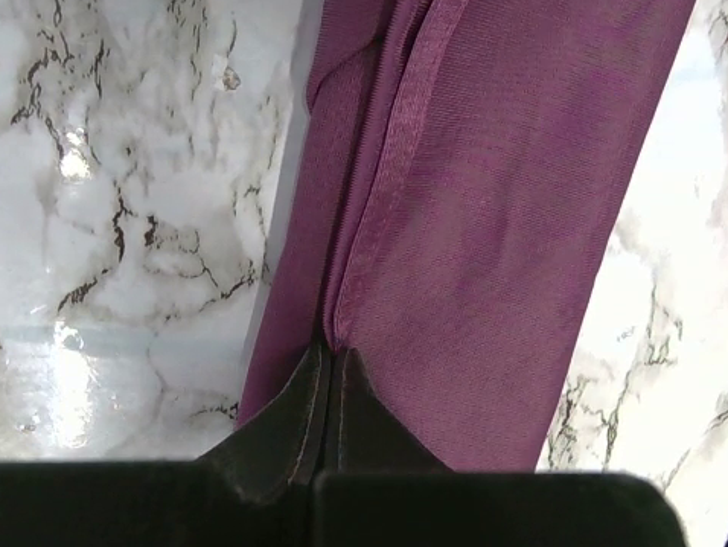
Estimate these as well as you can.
how far away is the napkin at column 510, row 188 from the camera in this shot
[inches] About 6.0 inches.
Find the depth of pixel column 398, row 238. [inches] Around 5.7 inches.
Pixel column 296, row 416 and pixel column 588, row 273: which of them is farther from the lens? Pixel column 588, row 273 is further away.
